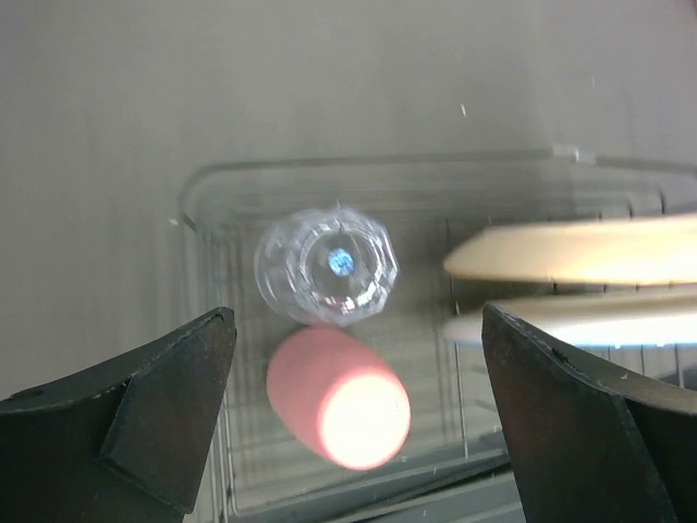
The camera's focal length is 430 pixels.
1. Find a dish rack and give the pixel. Format: JSON
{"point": [194, 233]}
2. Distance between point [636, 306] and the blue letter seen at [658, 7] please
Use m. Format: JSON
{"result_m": null}
3. How much distance separates the camera from the grey counter seen at [326, 87]? Use m. Format: JSON
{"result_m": 0.360}
4. Locate a white plate with one point. Format: JSON
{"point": [588, 318]}
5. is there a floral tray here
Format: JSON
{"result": false}
